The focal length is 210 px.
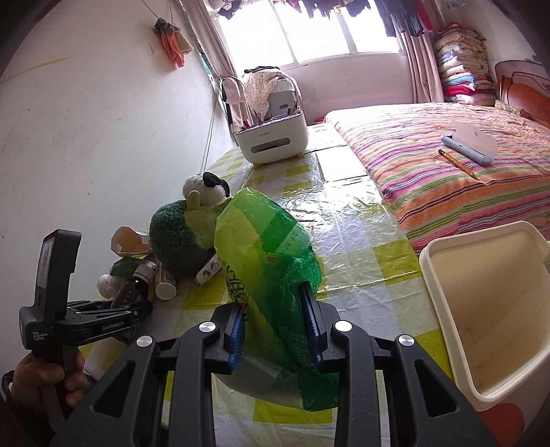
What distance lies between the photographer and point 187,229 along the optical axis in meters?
0.246

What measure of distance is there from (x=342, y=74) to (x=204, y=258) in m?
2.778

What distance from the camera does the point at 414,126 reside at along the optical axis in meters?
0.546

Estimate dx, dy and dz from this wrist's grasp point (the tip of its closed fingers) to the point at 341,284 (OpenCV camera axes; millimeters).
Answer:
(62, 11, 61)

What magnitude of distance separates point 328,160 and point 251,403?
1.609ft

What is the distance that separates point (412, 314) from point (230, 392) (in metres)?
0.160

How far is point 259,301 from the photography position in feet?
0.328

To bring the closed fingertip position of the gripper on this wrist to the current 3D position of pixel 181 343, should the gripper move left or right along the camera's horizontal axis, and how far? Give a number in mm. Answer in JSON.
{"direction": "left", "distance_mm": 35}

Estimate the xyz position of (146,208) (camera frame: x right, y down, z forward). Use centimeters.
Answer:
(-52.8, -10.6, 75.0)

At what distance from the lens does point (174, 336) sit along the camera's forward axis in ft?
0.639

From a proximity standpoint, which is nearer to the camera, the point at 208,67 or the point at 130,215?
the point at 130,215

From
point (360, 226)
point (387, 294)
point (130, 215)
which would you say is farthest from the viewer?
point (130, 215)

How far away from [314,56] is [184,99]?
1944 mm

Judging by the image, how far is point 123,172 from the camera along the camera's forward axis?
64.3 centimetres

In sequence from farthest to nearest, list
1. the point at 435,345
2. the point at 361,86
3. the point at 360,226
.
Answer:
the point at 361,86 > the point at 360,226 > the point at 435,345

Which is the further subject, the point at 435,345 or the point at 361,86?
the point at 361,86

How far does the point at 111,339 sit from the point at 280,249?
294 millimetres

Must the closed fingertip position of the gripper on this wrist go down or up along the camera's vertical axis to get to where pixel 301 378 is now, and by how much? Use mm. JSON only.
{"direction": "down", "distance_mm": 32}

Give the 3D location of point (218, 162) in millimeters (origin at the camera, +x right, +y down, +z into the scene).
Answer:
(-254, -327, 896)

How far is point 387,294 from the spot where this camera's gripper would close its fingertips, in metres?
0.105

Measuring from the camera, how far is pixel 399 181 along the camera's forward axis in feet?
1.059

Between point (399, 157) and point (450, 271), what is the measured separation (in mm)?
298

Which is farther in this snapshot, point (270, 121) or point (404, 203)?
point (270, 121)

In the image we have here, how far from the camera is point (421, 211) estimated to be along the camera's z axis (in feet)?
0.856

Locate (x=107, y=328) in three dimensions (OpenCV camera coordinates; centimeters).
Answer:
(-15.3, 8.7, 13.4)

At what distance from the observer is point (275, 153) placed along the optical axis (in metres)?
0.557

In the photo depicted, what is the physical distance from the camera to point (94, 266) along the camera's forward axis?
1.602 feet
